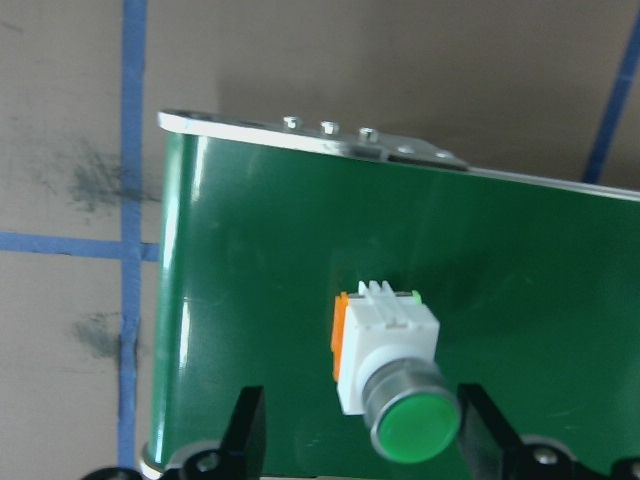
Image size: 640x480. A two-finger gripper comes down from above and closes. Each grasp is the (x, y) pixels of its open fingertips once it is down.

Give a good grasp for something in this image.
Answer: [[315, 359], [456, 357]]

